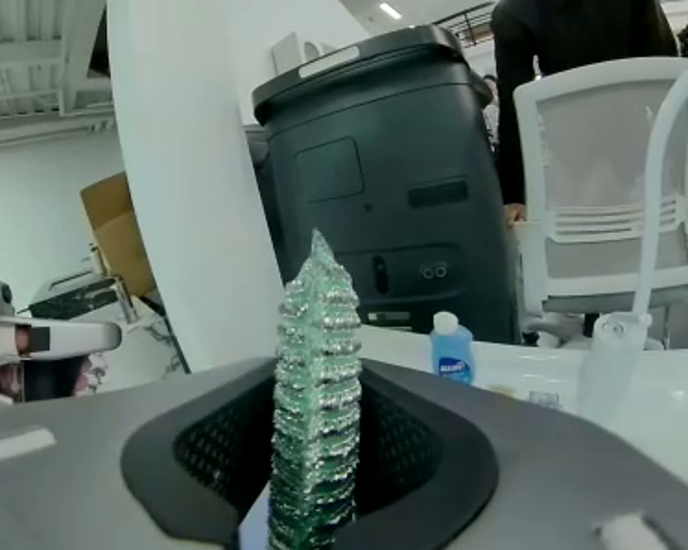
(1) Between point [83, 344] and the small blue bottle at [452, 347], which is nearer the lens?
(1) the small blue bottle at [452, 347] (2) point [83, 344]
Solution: 2
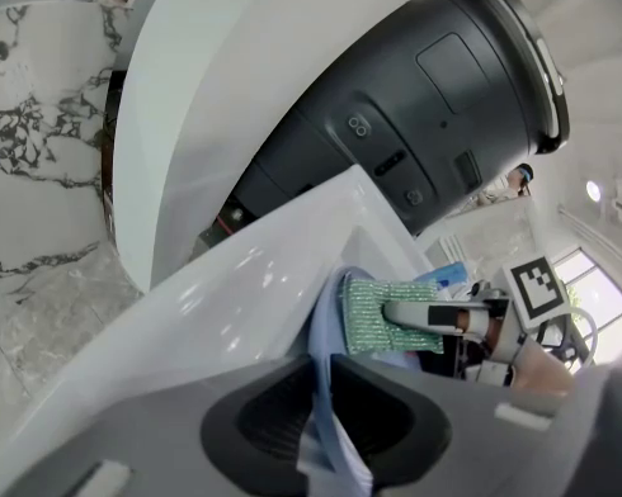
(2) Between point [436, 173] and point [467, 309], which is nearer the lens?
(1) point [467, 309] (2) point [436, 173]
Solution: 1
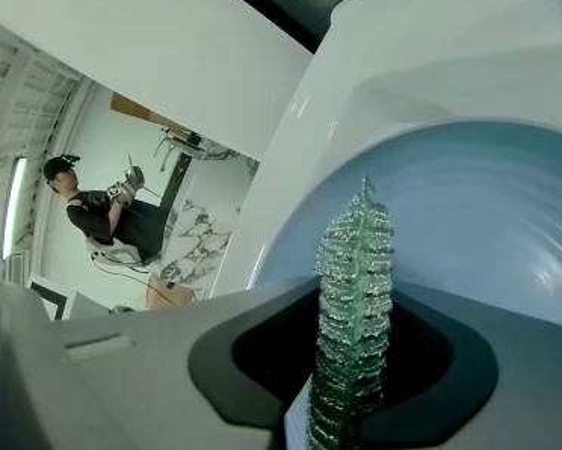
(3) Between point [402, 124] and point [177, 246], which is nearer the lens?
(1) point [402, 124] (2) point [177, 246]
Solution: 1
